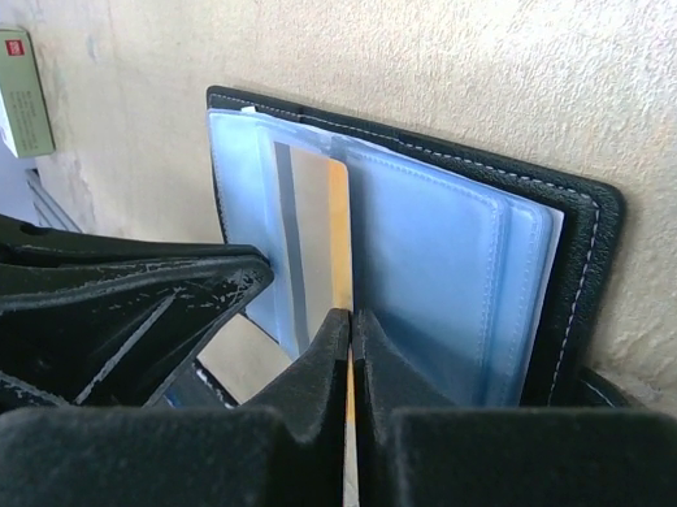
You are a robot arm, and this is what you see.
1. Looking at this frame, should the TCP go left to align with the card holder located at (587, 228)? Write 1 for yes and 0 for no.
0
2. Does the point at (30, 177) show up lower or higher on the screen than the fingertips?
higher
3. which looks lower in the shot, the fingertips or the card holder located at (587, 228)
the fingertips
